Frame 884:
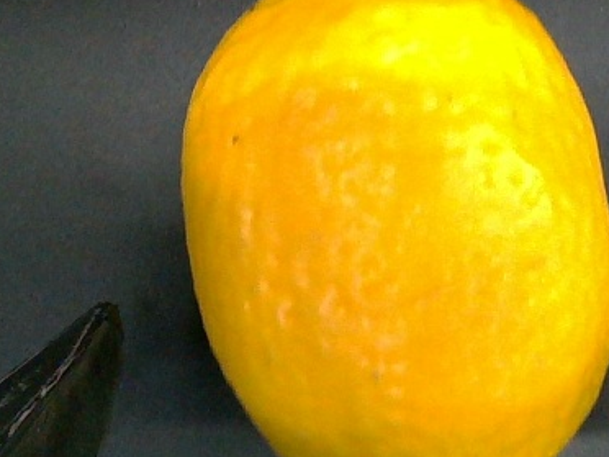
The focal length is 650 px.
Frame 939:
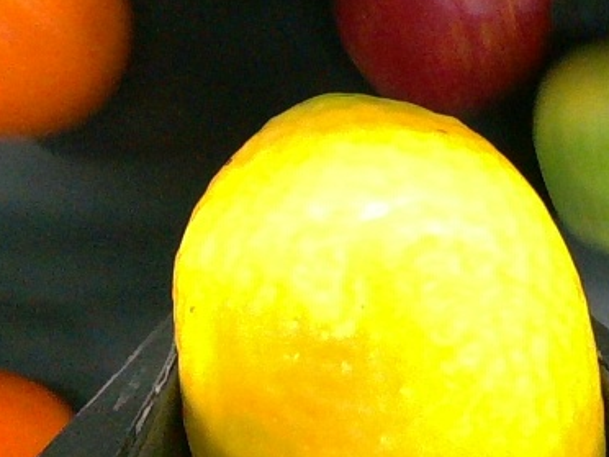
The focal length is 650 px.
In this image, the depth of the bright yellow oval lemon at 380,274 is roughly 7 centimetres.
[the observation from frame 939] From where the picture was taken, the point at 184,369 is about 8 centimetres away.
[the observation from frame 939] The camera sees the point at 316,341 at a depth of 7 centimetres.
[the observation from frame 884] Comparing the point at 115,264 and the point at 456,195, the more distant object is the point at 115,264.
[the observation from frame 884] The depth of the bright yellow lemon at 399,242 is 7 centimetres.
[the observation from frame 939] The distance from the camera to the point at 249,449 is 7 centimetres.
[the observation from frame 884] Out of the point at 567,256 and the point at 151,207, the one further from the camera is the point at 151,207.
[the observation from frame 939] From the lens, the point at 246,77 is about 29 centimetres away.
